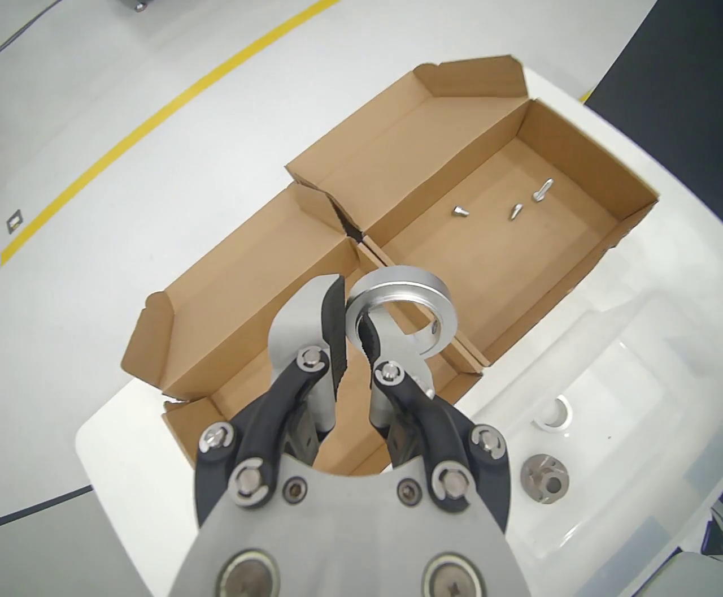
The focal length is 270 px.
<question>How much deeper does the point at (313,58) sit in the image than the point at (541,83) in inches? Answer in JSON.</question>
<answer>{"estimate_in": 39.1}</answer>
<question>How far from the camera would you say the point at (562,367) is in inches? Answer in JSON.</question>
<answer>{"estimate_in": 12.9}</answer>
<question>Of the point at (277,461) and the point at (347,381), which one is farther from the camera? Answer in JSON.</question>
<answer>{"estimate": "point at (347,381)"}</answer>
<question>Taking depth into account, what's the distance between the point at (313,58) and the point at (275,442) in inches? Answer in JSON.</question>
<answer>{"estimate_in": 77.0}</answer>
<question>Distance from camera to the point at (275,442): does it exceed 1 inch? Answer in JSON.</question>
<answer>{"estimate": true}</answer>
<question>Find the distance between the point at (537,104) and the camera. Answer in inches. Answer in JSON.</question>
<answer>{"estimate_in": 14.1}</answer>
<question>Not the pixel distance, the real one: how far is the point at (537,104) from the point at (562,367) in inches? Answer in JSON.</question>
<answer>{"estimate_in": 14.2}</answer>
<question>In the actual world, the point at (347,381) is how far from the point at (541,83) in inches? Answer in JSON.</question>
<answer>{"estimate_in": 23.5}</answer>
